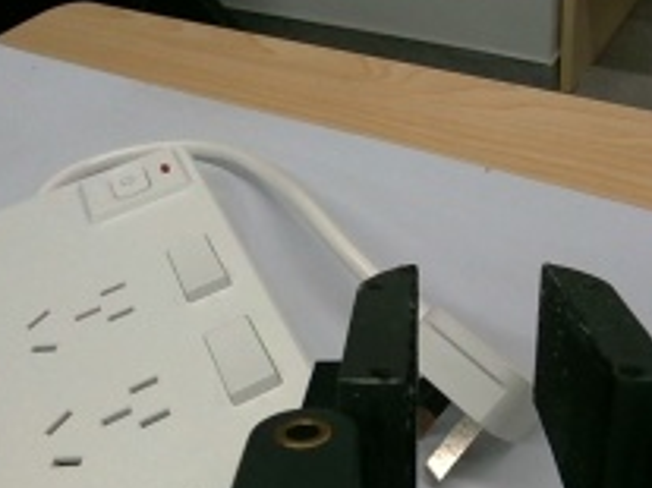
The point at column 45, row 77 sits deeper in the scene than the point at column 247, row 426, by 237mm.
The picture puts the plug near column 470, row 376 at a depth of 163mm.
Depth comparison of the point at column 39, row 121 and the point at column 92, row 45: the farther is the point at column 92, row 45.
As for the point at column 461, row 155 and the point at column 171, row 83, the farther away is the point at column 171, row 83.
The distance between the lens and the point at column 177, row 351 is 201mm.
